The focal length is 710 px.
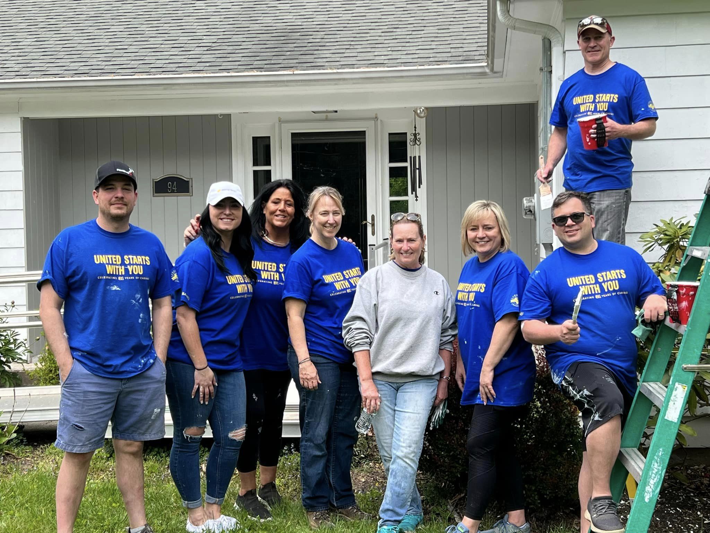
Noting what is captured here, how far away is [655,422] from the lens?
3.97m

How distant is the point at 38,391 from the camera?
18.4 feet

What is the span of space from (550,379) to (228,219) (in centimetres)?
194

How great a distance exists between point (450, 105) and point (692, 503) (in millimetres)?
4488

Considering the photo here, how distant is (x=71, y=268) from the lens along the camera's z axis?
10.3 feet

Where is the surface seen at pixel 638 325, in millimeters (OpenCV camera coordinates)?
(1217, 252, 3055)

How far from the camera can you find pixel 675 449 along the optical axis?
4.85m

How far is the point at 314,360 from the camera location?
3672 mm

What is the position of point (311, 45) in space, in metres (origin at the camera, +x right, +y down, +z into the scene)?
(-0.48, -2.42, 7.84)

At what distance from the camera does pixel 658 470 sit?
106 inches

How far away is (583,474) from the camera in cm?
312

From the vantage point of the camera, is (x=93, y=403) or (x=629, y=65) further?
(x=629, y=65)

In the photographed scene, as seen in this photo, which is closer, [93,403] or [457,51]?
[93,403]

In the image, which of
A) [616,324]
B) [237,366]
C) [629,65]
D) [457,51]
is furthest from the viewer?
[457,51]

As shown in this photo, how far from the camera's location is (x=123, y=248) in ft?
10.7

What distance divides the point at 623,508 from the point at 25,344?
19.5ft

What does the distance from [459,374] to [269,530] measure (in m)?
1.29

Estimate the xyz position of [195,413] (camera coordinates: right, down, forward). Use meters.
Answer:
(-0.79, 0.72, 3.51)

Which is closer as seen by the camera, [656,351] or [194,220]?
[656,351]

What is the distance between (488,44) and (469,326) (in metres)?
3.44

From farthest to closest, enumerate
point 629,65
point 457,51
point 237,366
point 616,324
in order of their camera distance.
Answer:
point 457,51 → point 629,65 → point 237,366 → point 616,324

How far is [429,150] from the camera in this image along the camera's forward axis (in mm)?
7918

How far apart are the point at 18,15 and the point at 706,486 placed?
955 cm
